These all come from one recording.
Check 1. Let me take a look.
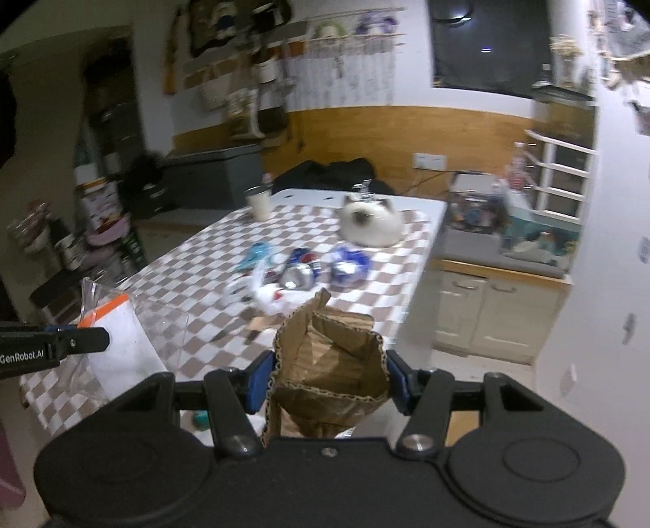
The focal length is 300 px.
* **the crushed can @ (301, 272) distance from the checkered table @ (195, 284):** 1 ft.
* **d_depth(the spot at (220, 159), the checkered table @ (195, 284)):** 3 ft.
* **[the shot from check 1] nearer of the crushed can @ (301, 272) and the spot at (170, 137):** The crushed can @ (301, 272).
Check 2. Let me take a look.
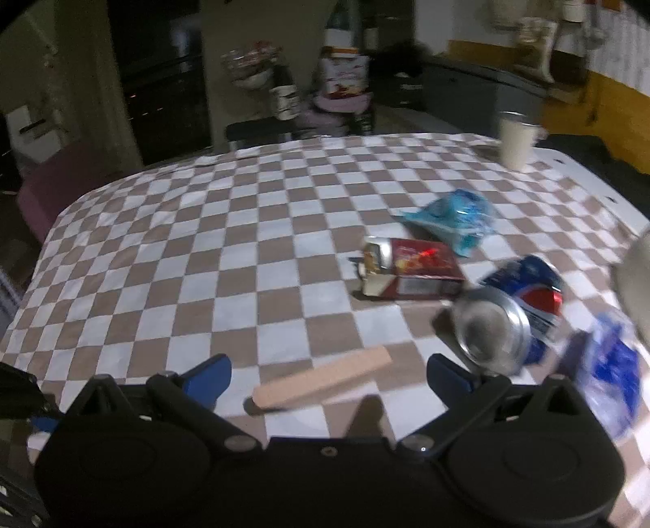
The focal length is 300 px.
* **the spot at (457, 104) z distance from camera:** 4 ft.
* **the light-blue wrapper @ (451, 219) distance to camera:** 1 ft.
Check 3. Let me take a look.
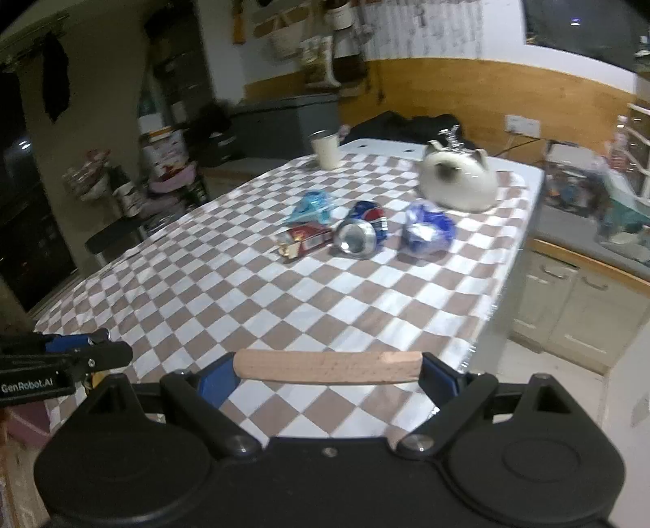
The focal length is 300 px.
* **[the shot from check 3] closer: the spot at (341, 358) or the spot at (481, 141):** The spot at (341, 358).
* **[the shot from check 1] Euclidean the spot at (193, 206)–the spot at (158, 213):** 1 ft.
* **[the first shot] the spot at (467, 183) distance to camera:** 4 ft.
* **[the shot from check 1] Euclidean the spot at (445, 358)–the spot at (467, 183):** 3 ft.
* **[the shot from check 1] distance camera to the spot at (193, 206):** 6 ft.
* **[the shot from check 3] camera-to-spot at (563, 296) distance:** 3 ft.
